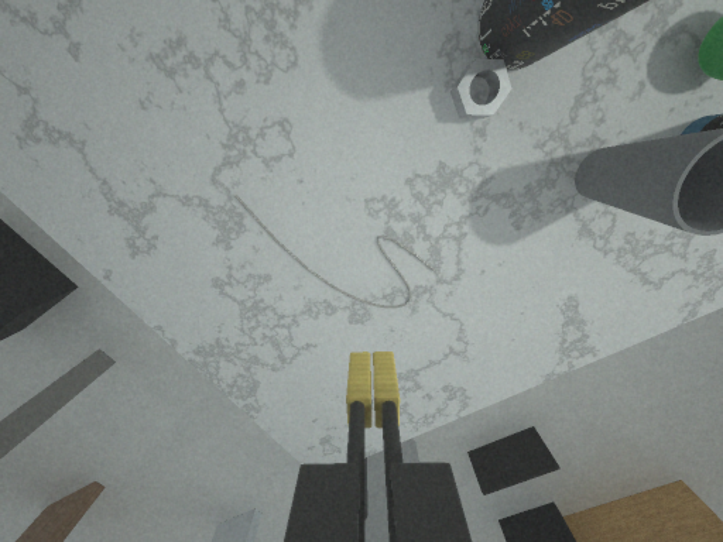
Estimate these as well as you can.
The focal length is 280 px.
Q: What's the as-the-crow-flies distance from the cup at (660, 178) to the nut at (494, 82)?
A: 13.7 cm
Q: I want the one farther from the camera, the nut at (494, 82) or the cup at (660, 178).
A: The nut
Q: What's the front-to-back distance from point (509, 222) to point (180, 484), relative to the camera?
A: 159.1 cm
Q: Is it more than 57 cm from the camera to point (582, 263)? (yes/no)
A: No
